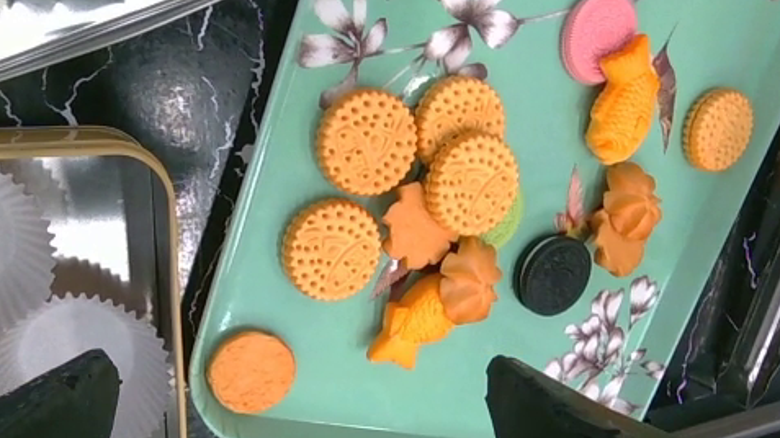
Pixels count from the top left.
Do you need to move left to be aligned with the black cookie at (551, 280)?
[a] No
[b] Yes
a
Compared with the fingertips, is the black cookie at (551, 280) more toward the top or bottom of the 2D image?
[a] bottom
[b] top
b
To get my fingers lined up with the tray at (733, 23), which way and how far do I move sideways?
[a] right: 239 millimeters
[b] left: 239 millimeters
a
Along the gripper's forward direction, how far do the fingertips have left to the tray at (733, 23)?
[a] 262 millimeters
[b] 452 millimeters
a
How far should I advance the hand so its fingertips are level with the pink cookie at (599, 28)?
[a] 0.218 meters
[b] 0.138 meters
a
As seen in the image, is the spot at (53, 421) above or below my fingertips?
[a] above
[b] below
b
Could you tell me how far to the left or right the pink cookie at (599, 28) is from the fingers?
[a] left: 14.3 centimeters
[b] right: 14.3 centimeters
b
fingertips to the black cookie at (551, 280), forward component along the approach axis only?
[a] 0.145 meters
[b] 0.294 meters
a
